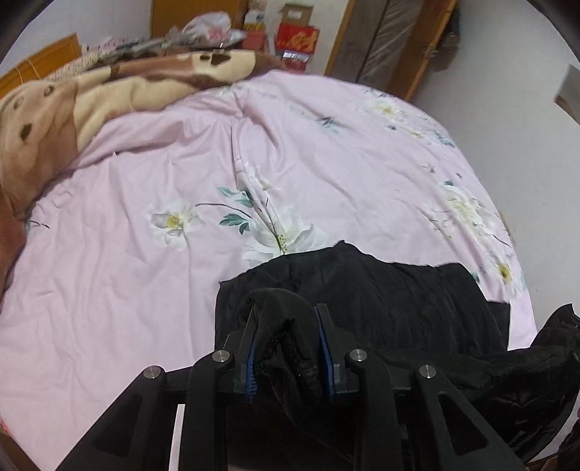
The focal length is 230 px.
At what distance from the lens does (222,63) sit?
0.631m

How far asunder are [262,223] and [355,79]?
289.2 cm

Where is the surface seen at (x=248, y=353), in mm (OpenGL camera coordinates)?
(-16, -43, -77)

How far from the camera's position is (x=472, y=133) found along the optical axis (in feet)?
4.012

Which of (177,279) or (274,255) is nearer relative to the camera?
(177,279)

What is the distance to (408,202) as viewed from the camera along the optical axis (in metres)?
0.473

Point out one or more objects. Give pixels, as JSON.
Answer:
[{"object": "large black garment", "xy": [386, 300]}]

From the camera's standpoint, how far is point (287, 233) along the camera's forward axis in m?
0.379

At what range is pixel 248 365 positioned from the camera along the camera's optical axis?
71 millimetres

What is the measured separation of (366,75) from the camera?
7.456 ft

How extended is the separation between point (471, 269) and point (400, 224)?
0.210 meters

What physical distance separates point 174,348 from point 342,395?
267mm

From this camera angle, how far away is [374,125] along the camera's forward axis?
0.674 metres

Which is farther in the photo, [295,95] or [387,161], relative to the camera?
[295,95]

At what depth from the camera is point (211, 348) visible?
255 millimetres

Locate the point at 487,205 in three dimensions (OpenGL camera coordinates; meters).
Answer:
(0.595, 0.102, -0.510)

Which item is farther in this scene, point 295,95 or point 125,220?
point 295,95

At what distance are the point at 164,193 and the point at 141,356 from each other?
27.6 cm
